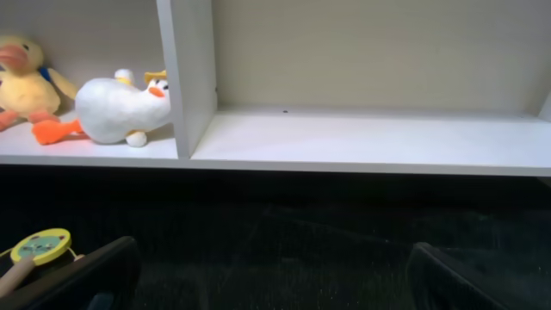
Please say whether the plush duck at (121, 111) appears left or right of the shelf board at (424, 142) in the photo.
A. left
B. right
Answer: A
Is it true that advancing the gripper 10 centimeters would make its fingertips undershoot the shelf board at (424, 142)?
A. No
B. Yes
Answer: B
